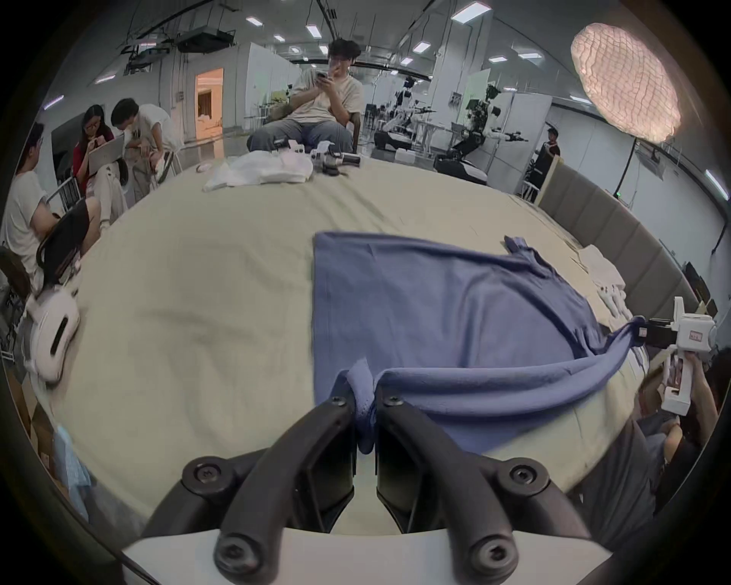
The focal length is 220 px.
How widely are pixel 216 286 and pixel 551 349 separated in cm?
55.6

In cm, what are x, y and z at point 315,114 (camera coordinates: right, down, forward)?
(-31.9, -113.1, 103.3)

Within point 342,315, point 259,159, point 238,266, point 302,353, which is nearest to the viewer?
point 302,353

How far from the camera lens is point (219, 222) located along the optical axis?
1.224 ft

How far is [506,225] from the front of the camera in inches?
24.21

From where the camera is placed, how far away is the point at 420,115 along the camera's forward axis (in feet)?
9.59

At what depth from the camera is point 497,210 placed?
0.70 metres

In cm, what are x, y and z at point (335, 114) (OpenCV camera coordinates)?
(-20.0, -117.3, 109.6)

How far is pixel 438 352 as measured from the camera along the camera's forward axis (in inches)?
9.84

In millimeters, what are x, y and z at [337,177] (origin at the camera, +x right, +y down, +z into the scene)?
(-90, -370, 623)

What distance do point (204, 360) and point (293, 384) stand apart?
4.35 inches

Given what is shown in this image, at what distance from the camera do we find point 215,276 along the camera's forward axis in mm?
276

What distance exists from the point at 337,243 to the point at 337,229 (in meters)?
0.06

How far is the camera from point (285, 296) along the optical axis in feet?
0.90

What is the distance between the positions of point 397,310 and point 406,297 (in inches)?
1.20

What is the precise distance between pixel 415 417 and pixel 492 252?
1.635 feet

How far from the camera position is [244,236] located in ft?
1.15

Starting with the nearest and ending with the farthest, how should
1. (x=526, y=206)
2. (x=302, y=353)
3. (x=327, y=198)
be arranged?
(x=302, y=353) < (x=327, y=198) < (x=526, y=206)

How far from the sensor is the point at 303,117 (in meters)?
1.02

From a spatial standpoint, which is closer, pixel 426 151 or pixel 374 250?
pixel 374 250

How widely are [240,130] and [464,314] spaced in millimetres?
7310

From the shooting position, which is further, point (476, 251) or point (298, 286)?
point (476, 251)

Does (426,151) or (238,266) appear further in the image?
(426,151)
